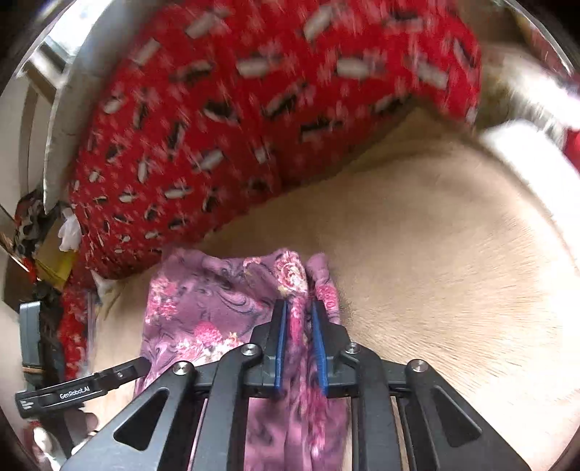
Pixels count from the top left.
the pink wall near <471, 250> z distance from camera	no pink wall in this image
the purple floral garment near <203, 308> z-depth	15.7 cm
